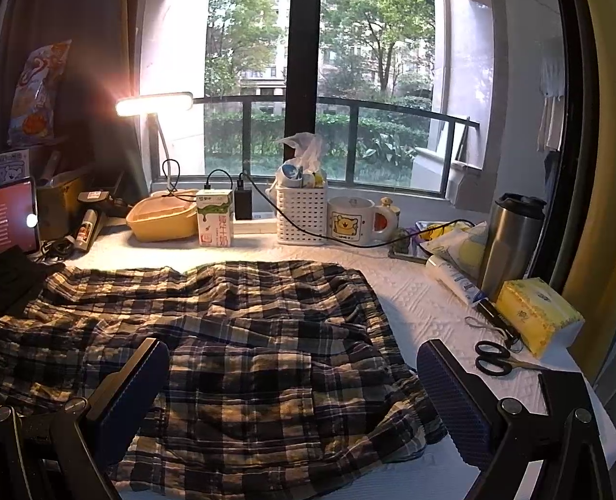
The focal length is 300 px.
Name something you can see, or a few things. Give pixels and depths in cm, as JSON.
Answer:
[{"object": "white-covered table", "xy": [417, 303], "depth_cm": 41.5}, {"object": "lamp", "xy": [154, 103], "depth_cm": 46.3}]

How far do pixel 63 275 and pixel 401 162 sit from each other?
2284 mm

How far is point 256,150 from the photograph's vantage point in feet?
7.06

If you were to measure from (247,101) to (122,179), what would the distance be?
1.68m

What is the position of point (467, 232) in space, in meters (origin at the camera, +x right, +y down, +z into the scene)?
(0.249, -0.029, 0.416)

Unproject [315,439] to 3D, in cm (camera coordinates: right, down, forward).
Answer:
(0.7, 14.3, 19.2)

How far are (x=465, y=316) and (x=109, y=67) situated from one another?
84.4 cm

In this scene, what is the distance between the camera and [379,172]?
2.23 m

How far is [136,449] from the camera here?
0.547 feet

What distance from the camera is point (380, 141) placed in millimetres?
2110

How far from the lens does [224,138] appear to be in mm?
2103

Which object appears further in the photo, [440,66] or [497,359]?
[440,66]

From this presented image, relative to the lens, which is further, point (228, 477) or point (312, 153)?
point (312, 153)

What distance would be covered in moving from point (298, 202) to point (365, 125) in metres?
1.76

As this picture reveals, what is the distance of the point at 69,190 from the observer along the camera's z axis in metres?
0.51

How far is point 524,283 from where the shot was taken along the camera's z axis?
0.35 meters

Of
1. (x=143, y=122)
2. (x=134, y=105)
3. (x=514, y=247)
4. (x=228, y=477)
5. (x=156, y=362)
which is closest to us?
(x=156, y=362)

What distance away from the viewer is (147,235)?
1.817ft
